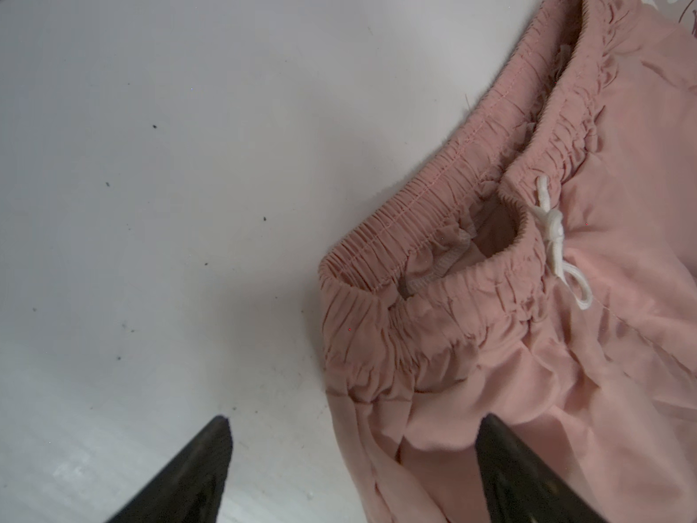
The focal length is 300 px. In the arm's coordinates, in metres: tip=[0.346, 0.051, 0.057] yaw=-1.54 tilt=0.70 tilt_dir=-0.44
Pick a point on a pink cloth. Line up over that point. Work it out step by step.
Pink cloth: pixel (635, 388)
Where the gripper would land: (312, 391)
Error right in the image ≈ 0.192 m
Error up in the image ≈ -0.011 m
Image right, in the arm's axes = (cos(yaw), sin(yaw)) = (cos(-1.54), sin(-1.54)) = (0.031, -1.000)
Image up, in the arm's axes = (-sin(yaw), cos(yaw)) = (1.000, 0.031)
Move = error right · image right + error up · image up = 0.192 · (0.031, -1.000) + (-0.011) · (1.000, 0.031) = (-0.005, -0.192) m
Goal = tip + move = (0.346, 0.051) + (-0.005, -0.192) = (0.341, -0.141) m
Length of the move = √((-0.005)² + (-0.192)²) = 0.192 m
Already lined up (within 0.02 m)? 0.192 ≥ 0.02, so no
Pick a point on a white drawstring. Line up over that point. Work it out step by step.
White drawstring: pixel (550, 216)
Where the gripper would land: (312, 391)
Error right in the image ≈ 0.130 m
Error up in the image ≈ 0.083 m
Image right, in the arm's axes = (cos(yaw), sin(yaw)) = (cos(-1.54), sin(-1.54)) = (0.031, -1.000)
Image up, in the arm's axes = (-sin(yaw), cos(yaw)) = (1.000, 0.031)
Move = error right · image right + error up · image up = 0.130 · (0.031, -1.000) + 0.083 · (1.000, 0.031) = (0.087, -0.127) m
Goal = tip + move = (0.346, 0.051) + (0.087, -0.127) = (0.433, -0.076) m
Length of the move = √(0.087² + (-0.127)²) = 0.154 m
Already lined up (within 0.02 m)? 0.154 ≥ 0.02, so no
